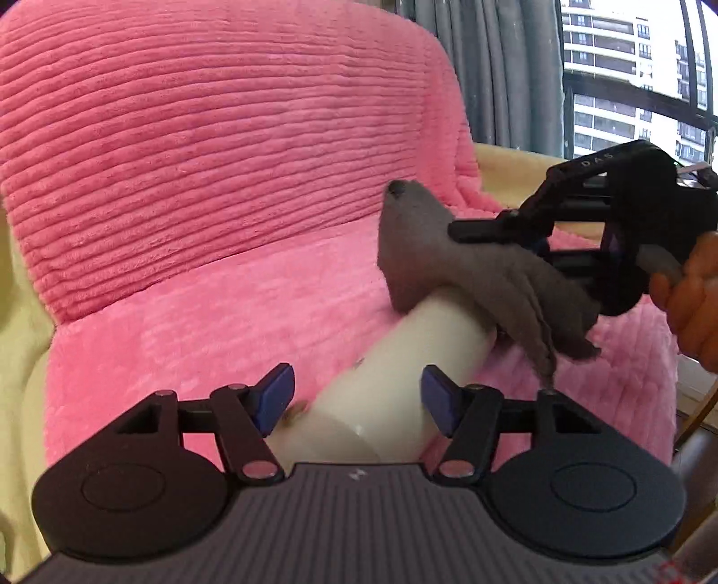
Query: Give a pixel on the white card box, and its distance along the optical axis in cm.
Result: White card box not visible
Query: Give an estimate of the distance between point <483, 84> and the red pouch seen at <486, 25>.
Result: Not visible
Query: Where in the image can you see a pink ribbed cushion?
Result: <216, 148>
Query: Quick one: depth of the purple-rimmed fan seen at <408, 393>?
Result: Not in view
